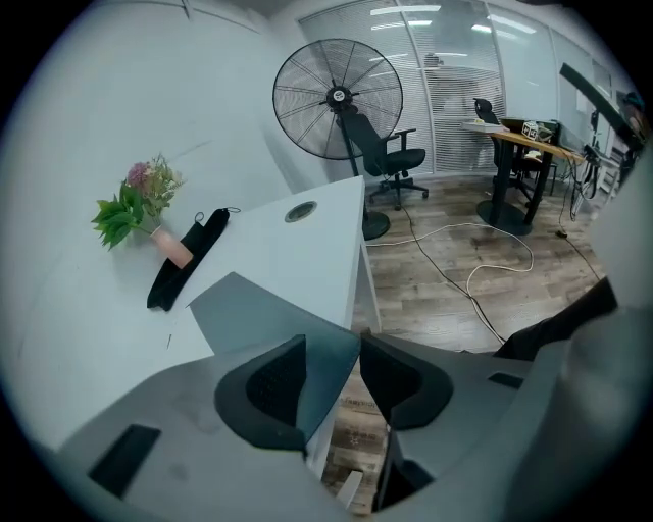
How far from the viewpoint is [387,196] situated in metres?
1.606

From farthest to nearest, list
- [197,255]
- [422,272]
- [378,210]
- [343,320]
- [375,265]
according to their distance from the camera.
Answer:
1. [378,210]
2. [375,265]
3. [422,272]
4. [197,255]
5. [343,320]

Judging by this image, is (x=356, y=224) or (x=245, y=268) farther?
(x=245, y=268)

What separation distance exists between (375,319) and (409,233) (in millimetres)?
859

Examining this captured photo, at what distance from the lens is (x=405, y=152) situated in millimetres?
1241

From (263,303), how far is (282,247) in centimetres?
9.8

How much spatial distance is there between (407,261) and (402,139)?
1.337 meters

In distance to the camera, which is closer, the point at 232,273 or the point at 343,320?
the point at 343,320

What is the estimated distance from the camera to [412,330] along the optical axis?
2.293 ft

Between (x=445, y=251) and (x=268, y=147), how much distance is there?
1367 millimetres

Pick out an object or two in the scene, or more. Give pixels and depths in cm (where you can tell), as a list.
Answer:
- teal cover (256, 311)
- plant (134, 209)
- black pouch (208, 239): 36.0 cm

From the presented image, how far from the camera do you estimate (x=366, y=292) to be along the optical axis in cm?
43.8

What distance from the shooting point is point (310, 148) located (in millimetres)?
804

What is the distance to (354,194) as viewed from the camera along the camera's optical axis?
249 mm

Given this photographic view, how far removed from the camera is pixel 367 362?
83 millimetres

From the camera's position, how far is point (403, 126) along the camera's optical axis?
130.5 cm

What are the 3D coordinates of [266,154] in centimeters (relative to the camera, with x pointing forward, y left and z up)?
(80.2, 38.6, 65.3)

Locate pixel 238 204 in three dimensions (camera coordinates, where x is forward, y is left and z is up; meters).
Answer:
(0.636, 0.426, 0.261)
